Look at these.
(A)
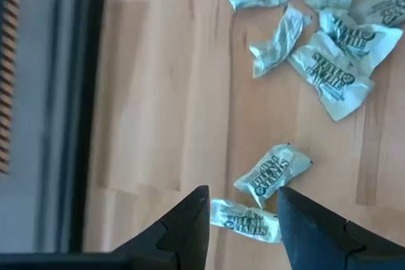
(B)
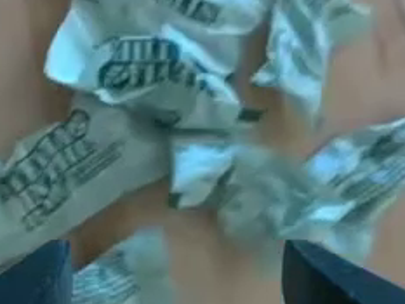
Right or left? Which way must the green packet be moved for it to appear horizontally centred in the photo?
right
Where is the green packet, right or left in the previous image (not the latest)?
right
